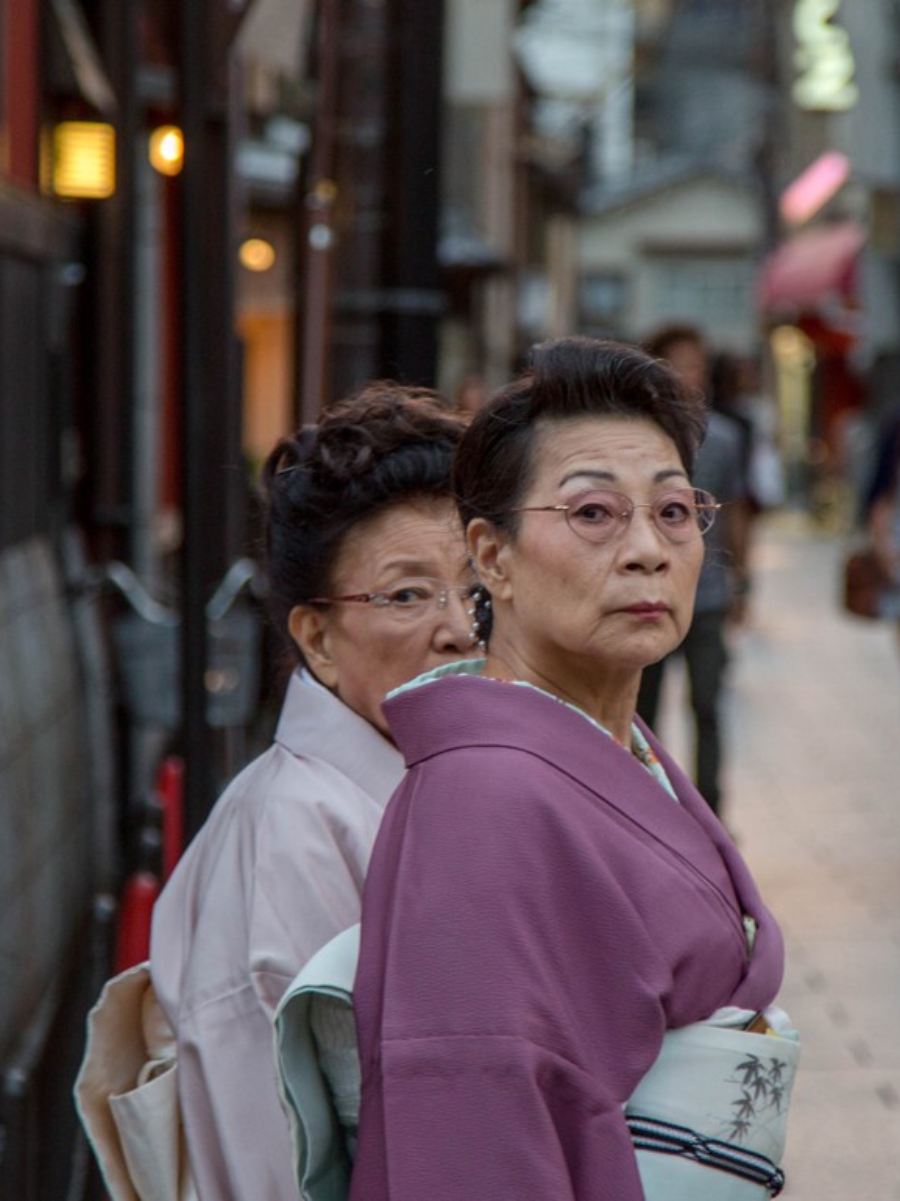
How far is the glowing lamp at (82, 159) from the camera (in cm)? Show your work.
Endpoints: (81, 120), (81, 199)
True size ≈ 33.1 cm
Apparent size = 199 − 120 = 79 px
Focal length ≈ 2520 px
Depth = focal length × true size / apparent size = 2520 × 33.1 / 79 = 1055.8 cm
